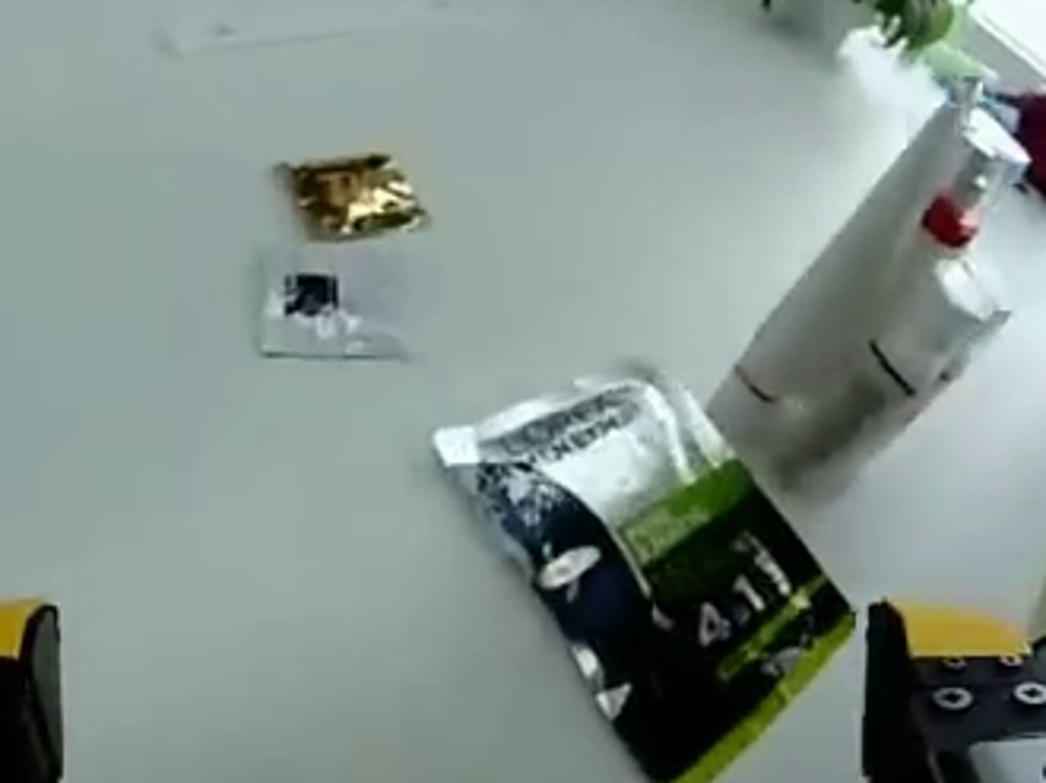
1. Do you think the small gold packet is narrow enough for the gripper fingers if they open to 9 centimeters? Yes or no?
yes
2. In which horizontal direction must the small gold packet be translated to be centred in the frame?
right
